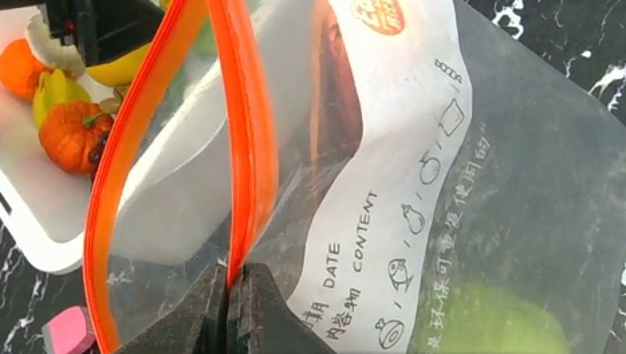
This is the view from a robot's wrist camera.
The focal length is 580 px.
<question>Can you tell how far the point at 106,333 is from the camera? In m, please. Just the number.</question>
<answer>0.194</answer>
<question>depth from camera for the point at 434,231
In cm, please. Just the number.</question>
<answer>18.7</answer>
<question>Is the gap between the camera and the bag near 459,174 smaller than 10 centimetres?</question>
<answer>No</answer>
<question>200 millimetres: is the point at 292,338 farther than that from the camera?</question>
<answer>No</answer>
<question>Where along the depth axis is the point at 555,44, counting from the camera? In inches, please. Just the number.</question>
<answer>17.9</answer>
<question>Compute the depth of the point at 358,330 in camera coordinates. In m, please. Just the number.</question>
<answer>0.162</answer>
